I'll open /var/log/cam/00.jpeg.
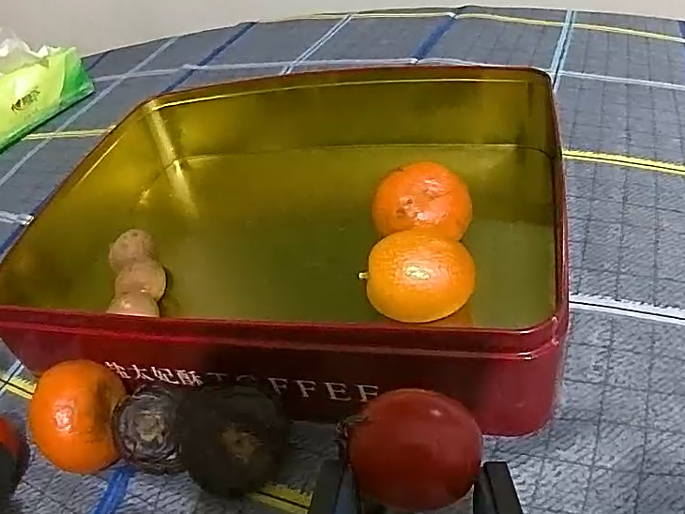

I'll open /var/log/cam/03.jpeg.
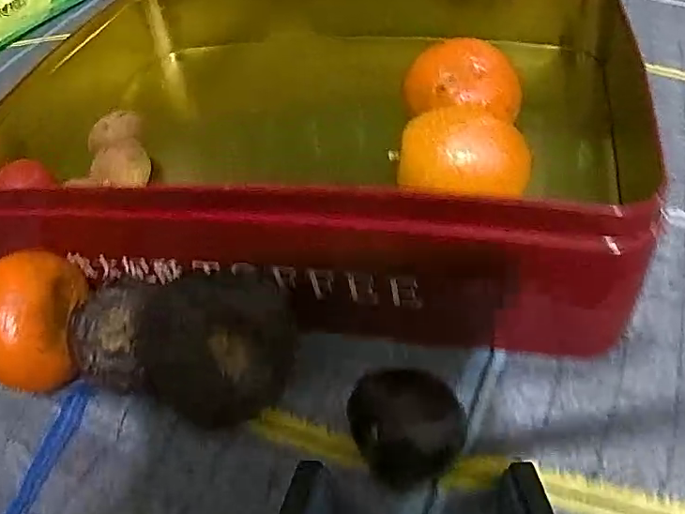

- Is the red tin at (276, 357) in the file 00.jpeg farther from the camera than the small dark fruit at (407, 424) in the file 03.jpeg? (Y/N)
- Y
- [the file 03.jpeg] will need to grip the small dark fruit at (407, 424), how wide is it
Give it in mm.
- 24mm
